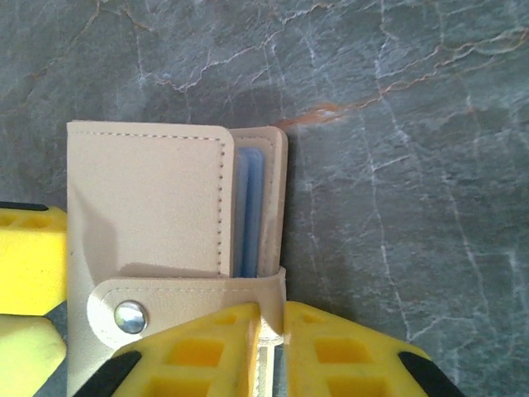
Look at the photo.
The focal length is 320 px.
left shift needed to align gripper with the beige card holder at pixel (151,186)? yes
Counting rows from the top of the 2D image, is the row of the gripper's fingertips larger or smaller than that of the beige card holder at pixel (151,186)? The row number is larger for the gripper's fingertips.
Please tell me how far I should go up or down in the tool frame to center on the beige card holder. 3.5 centimeters up.
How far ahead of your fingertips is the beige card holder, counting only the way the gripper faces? 1.4 centimeters ahead.
